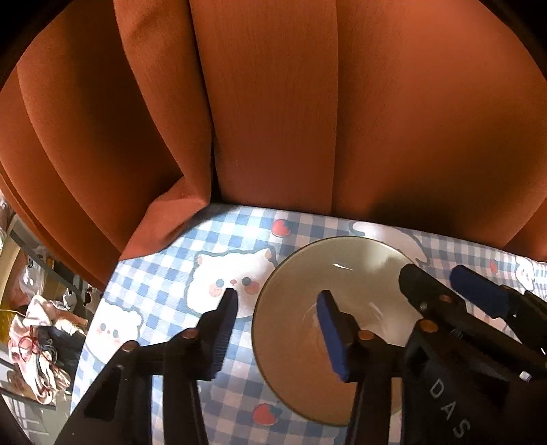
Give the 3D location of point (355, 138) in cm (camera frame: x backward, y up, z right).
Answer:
(-15.6, 8.6, 6.8)

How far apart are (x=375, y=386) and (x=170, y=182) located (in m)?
0.370

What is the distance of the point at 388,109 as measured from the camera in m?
0.124

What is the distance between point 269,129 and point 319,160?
0.182 feet

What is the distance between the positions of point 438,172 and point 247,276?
8.93 inches

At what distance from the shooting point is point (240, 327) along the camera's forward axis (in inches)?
7.07

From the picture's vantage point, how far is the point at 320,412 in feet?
0.276

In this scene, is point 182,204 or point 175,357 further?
point 182,204

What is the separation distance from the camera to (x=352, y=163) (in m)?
0.182

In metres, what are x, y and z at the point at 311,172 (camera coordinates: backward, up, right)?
(-0.195, 0.064, 0.034)

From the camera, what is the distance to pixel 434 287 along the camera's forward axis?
0.073 metres

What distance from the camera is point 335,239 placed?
5.72 inches

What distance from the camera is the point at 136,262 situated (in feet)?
0.729

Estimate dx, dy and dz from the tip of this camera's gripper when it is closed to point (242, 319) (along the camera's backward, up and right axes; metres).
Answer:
(-0.054, -0.039, -0.031)

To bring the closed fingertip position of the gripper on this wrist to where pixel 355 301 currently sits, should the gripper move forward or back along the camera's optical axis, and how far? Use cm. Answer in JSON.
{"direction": "forward", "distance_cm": 2.3}

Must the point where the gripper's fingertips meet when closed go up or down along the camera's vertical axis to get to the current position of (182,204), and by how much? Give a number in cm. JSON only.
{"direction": "up", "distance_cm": 6.8}

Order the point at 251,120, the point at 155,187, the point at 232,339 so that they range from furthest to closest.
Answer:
the point at 155,187 → the point at 232,339 → the point at 251,120

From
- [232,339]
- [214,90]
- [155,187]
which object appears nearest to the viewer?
[214,90]

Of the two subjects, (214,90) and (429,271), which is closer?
(214,90)

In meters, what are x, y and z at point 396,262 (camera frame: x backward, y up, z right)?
(-0.136, -0.017, 0.089)

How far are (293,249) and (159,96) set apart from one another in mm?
192

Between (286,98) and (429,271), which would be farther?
(429,271)

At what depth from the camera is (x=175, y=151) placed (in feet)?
0.463

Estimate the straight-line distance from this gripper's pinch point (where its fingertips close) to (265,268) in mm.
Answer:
85

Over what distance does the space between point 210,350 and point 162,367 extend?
0.023 meters

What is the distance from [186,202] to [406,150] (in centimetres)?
21.2

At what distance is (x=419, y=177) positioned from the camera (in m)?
0.173
